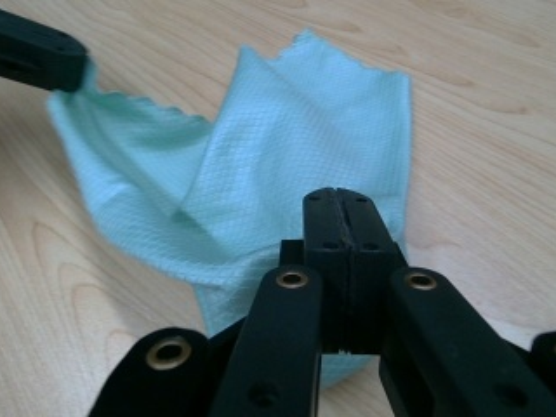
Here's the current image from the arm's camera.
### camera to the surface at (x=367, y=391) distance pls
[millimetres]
130 mm

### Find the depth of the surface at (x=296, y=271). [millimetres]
73 mm

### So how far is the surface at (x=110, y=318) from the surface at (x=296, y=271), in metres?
0.121 m

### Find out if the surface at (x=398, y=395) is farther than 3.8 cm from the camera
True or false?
true

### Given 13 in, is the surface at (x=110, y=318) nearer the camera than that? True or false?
true

